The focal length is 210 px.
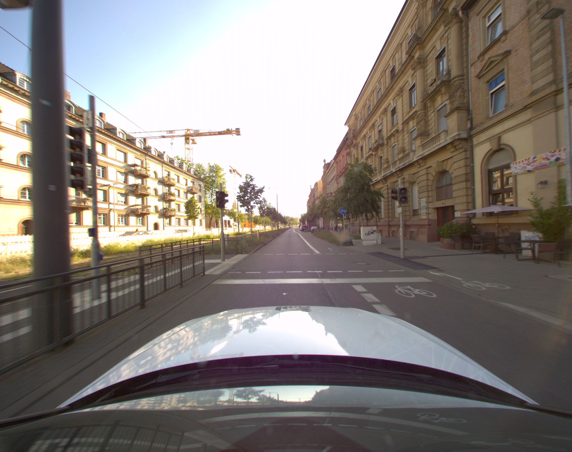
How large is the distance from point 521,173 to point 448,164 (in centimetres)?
465

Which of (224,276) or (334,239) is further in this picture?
(334,239)

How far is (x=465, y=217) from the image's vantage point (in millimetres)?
12486

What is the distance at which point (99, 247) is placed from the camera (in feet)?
48.0

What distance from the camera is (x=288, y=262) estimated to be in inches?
364

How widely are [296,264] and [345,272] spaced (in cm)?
227

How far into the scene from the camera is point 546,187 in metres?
8.43

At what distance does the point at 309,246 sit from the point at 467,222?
33.4ft

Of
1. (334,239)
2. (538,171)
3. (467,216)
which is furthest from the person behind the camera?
(334,239)

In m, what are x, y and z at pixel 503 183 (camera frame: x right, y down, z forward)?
(11.50, -2.19, 11.51)

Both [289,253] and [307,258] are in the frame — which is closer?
[307,258]

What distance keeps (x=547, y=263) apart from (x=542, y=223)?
5.12 ft

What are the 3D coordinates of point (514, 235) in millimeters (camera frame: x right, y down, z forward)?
(8798, 425, 8397)

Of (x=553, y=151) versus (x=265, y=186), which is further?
(x=265, y=186)

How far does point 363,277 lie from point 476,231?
31.0ft

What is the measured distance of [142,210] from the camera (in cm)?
3630

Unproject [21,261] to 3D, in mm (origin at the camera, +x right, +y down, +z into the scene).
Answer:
(-13137, 1776, 10450)

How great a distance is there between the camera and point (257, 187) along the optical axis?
19008mm

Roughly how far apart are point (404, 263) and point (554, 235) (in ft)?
17.3

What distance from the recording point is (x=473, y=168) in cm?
1190

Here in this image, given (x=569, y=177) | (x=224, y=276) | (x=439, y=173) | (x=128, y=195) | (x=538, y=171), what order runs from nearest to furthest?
(x=224, y=276)
(x=569, y=177)
(x=538, y=171)
(x=439, y=173)
(x=128, y=195)

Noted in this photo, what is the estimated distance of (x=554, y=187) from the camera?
321 inches

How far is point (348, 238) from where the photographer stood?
18.1m
